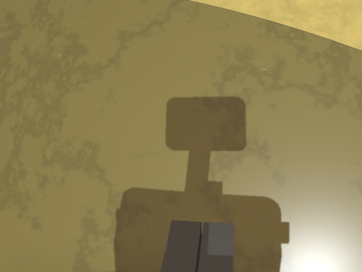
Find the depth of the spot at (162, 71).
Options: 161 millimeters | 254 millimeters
254 millimeters
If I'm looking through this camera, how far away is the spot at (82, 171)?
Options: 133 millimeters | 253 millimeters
253 millimeters
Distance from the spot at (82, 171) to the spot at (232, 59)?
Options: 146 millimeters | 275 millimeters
146 millimeters
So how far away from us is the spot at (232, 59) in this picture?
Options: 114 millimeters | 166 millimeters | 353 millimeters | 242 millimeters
242 millimeters
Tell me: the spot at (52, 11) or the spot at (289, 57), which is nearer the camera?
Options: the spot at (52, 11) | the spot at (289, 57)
the spot at (289, 57)
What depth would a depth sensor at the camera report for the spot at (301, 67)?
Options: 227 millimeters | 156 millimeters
227 millimeters
